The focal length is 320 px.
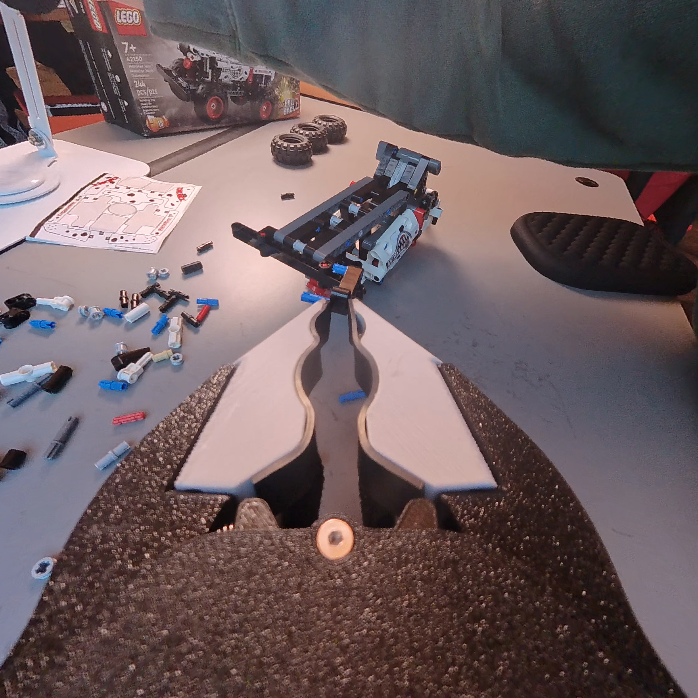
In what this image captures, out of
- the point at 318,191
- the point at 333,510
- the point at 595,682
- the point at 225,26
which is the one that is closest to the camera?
the point at 595,682

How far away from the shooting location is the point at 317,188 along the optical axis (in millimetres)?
392

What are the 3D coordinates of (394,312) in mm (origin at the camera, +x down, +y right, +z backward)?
(-32, 39, -270)

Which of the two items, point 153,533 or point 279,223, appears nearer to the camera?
point 153,533

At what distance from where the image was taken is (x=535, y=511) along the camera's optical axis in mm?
62

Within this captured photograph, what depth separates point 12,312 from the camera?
21.1cm

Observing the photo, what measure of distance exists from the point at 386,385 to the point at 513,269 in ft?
0.992

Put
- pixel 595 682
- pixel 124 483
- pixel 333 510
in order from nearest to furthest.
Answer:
pixel 595 682 → pixel 124 483 → pixel 333 510

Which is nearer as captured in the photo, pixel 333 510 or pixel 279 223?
pixel 333 510

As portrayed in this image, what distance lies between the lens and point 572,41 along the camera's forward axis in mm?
185

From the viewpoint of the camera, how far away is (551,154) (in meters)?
0.253

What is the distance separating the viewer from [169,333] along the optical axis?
218 millimetres

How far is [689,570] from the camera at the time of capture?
0.172 m

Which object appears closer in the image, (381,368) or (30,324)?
(381,368)

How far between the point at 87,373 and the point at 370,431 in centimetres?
20.9

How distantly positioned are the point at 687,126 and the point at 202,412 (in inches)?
11.91

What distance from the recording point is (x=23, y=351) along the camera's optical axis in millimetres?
203

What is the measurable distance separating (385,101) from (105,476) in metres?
0.310

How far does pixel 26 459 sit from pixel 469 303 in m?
0.316

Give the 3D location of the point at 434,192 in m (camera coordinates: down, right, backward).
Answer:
(-0.150, 0.081, -0.300)

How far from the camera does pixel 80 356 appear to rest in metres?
0.206

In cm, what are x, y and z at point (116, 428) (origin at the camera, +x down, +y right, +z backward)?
(4.4, -13.2, -18.1)

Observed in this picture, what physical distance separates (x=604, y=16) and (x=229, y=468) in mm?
286
